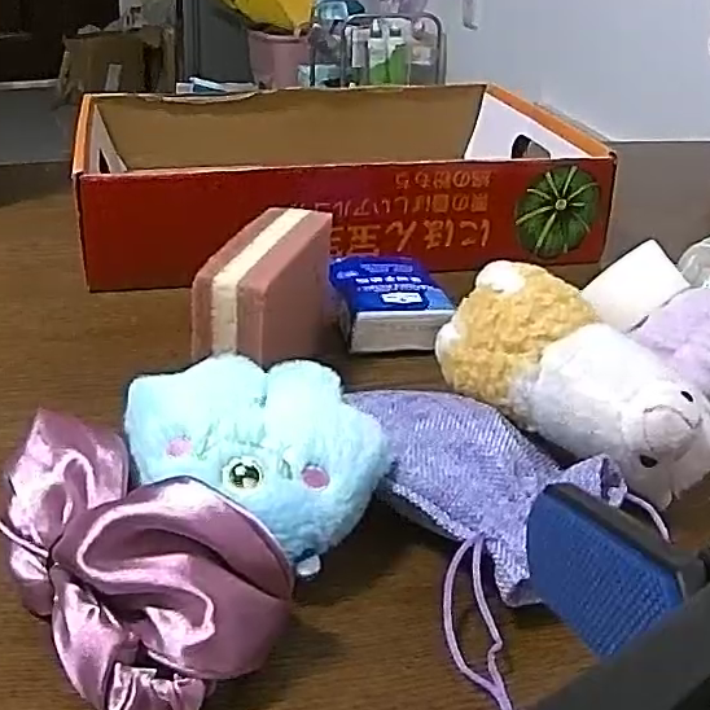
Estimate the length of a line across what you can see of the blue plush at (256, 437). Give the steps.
Physical span ≈ 8.9 cm
Opposite edges: (144, 376), (370, 500)
Span in the image = √((370 − 144)² + (500 − 376)²) = 258 px
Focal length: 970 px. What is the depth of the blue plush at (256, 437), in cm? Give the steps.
Distance from the camera = focal length × physical span / span in the image = 970 × 8.9 / 258 = 33.5 cm
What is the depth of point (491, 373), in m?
0.350
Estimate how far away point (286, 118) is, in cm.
75.8
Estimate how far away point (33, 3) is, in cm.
482.9
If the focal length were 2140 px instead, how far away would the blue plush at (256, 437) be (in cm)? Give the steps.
Distance from the camera = focal length × physical span / span in the image = 2140 × 8.9 / 258 = 73.8 cm
